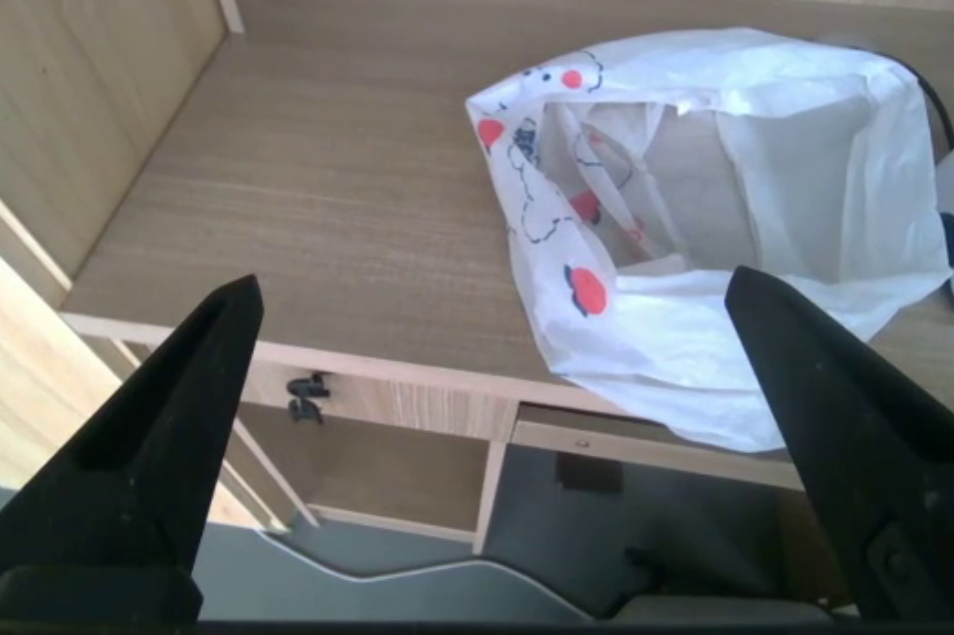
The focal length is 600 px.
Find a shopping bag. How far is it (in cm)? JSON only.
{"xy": [710, 216], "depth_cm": 44.9}
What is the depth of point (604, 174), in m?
0.447
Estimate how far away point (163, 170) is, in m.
0.481
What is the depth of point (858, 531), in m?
0.088
